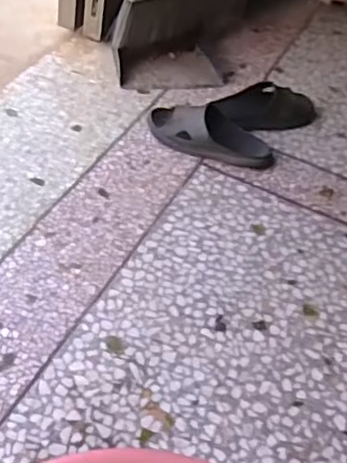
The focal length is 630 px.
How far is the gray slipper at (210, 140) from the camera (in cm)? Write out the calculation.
Edge pixels: (147, 119), (271, 148)
Physical size across the view ≈ 27.4 cm
Size in the image = √((271 − 147)² + (148 − 119)²) = 127 px
Distance = focal length × physical size / size in the image = 630 × 27.4 / 127 = 135.9 cm
